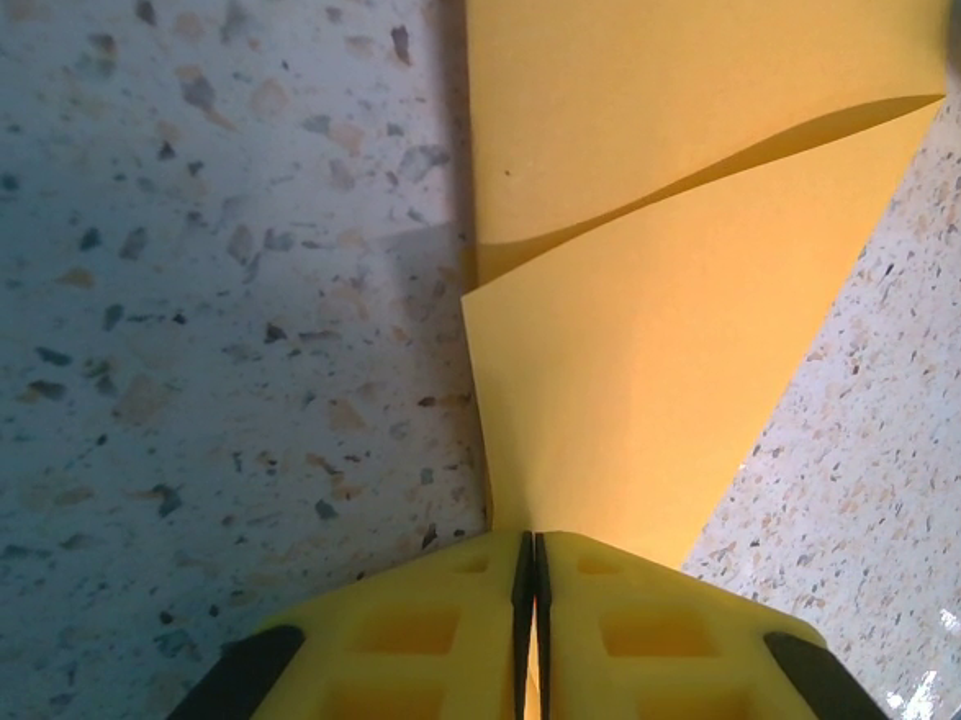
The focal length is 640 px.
Straight-line distance, gripper fingertips to the paper @ <704, 110>? In centimetres, please. Leave out the unit. 6.8
